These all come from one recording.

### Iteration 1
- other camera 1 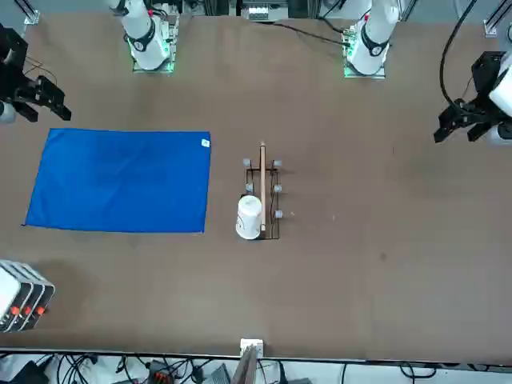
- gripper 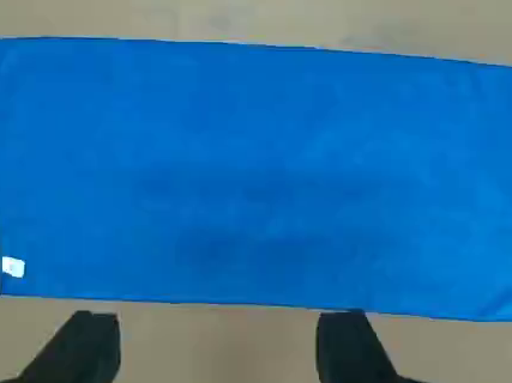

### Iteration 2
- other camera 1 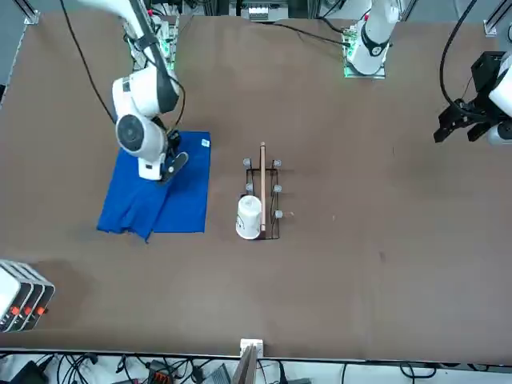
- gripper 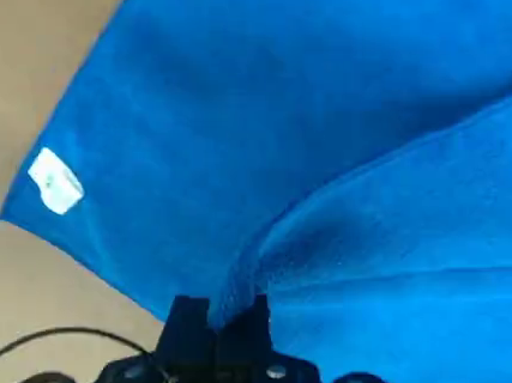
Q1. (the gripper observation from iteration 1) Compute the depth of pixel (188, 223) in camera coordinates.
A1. Maybe 61.5 centimetres.

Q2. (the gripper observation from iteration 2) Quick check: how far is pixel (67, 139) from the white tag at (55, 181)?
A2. About 2.9 centimetres apart.

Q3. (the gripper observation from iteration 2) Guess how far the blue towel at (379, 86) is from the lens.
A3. 21.5 centimetres or so.

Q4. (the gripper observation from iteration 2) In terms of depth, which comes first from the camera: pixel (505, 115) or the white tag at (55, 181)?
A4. That's pixel (505, 115).

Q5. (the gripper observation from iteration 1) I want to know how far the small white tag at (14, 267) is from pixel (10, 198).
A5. Somewhere around 9.7 centimetres.

